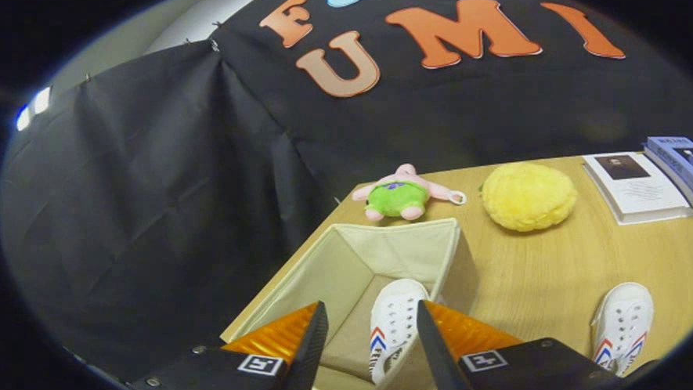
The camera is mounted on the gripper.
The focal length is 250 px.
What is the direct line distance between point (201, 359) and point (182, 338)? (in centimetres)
about 77.1 cm
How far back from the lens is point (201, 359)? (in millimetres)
about 64 mm
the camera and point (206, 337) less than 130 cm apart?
yes
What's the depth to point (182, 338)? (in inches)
about 21.7 in
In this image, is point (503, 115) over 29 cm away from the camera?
yes
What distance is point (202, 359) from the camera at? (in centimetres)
about 6.5 cm
